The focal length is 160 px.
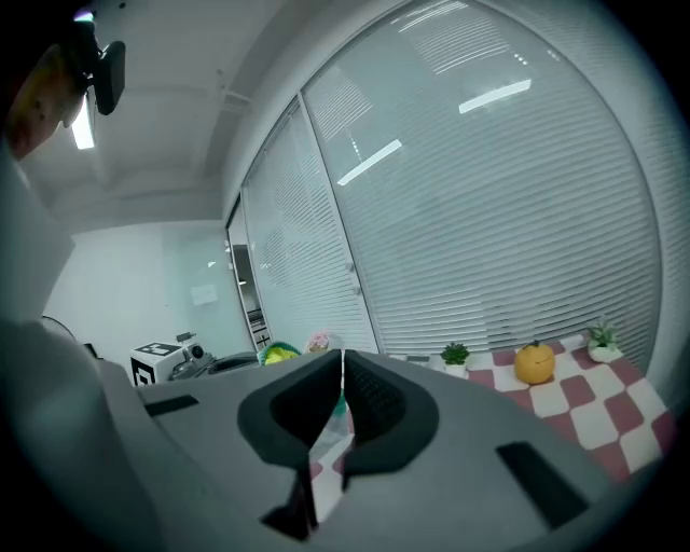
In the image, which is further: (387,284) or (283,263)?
(283,263)

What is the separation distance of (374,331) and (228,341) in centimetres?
198.7

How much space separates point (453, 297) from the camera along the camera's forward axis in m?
0.439

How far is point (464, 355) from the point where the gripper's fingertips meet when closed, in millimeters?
403

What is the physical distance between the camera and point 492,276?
361 mm

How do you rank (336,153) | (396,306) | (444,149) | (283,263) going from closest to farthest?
(444,149) < (396,306) < (336,153) < (283,263)

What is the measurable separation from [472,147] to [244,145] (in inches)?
78.02

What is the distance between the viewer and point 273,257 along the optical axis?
3.593 feet

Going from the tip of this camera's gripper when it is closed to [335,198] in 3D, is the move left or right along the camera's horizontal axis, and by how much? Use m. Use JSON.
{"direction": "left", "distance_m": 0.035}

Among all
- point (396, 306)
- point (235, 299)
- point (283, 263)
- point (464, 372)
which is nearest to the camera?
point (464, 372)

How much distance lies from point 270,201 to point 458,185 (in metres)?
1.127

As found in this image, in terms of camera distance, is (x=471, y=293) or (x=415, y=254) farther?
(x=415, y=254)

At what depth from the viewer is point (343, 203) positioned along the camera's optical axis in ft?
2.117

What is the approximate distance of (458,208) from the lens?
1.286 feet

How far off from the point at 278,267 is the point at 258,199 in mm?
636

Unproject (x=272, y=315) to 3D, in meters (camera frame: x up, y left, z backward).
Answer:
(-0.342, 0.597, -1.240)

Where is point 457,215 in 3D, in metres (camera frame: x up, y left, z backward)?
(0.166, -0.319, -0.397)

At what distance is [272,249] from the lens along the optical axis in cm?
109.3

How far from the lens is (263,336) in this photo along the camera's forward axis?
2353 millimetres

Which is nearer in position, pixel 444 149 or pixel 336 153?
pixel 444 149

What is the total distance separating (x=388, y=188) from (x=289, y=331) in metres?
1.064

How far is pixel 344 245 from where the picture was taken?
0.649m

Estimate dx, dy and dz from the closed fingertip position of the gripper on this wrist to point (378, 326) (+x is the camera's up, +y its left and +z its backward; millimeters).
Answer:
(-156, -139, -516)

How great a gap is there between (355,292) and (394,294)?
15.6cm

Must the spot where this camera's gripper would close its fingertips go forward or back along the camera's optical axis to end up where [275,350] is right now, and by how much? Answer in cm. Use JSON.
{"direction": "forward", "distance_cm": 4.4}

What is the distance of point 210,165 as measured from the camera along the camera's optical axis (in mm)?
1791

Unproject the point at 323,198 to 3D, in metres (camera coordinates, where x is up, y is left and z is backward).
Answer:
(0.344, 0.100, -0.711)
